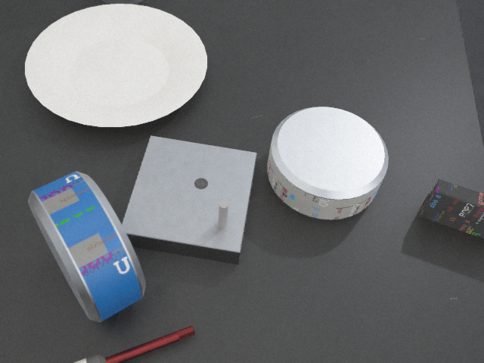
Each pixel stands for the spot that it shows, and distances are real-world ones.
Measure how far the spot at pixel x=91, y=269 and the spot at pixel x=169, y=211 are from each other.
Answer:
around 0.10 m
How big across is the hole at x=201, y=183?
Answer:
around 0.01 m
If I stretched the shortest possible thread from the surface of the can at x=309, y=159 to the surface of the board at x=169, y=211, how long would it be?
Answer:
around 0.01 m
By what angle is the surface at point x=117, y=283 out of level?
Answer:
around 67°
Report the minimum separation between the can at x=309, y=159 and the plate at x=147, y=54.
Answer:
around 0.08 m
